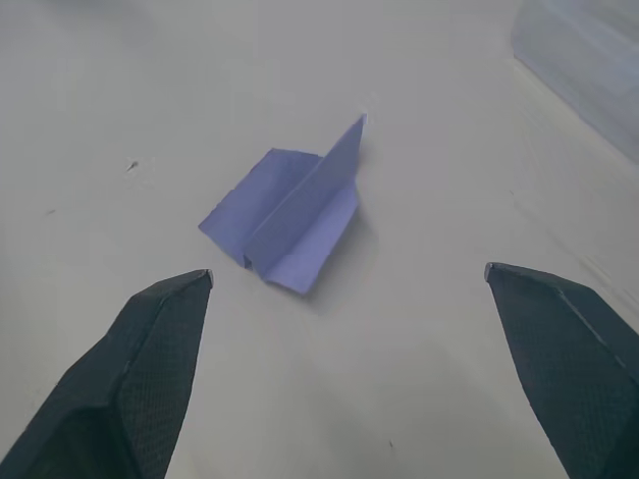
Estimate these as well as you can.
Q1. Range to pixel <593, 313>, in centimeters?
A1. In this image, the depth of pixel <593, 313> is roughly 6.9 centimeters.

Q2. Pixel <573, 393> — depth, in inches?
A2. The z-distance from the camera to pixel <573, 393> is 2.8 inches.

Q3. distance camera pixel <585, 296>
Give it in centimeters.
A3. Seen from the camera, pixel <585, 296> lies at a depth of 7.4 centimeters.

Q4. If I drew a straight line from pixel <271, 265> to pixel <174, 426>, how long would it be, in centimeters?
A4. Taking depth into account, pixel <271, 265> and pixel <174, 426> are 15.0 centimeters apart.

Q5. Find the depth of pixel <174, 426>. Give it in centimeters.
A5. Pixel <174, 426> lies at roughly 7.7 centimeters from the camera.

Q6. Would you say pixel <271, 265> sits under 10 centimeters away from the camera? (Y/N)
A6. N

